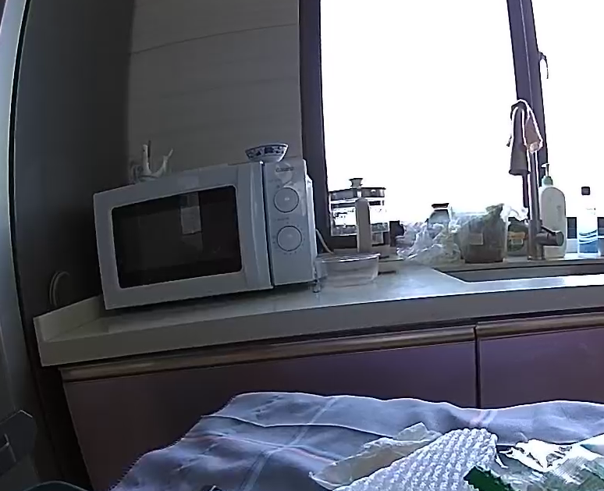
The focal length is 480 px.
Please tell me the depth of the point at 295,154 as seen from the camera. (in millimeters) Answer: 1298 mm.
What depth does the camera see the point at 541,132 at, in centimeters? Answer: 136.9 cm.
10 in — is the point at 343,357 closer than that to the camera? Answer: No.
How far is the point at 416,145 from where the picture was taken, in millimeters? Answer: 1402 mm.
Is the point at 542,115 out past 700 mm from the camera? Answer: Yes.
